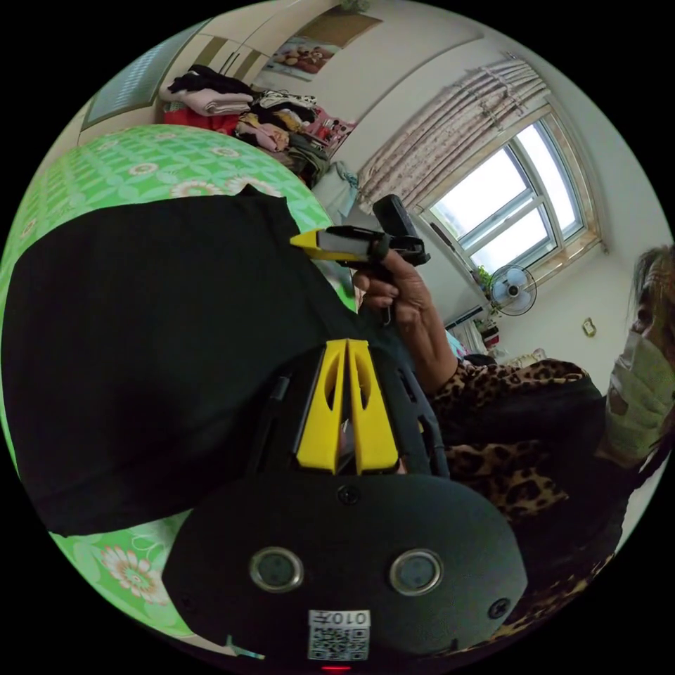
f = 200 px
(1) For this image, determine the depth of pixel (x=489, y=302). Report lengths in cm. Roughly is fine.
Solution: 201 cm
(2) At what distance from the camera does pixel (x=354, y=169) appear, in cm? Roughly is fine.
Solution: 119 cm
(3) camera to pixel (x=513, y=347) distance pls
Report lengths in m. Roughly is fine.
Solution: 1.86 m
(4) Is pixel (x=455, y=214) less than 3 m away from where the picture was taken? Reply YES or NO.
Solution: YES
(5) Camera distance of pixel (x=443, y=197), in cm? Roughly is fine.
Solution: 150 cm
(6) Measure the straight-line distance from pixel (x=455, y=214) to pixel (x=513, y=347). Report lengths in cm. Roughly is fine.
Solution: 171 cm
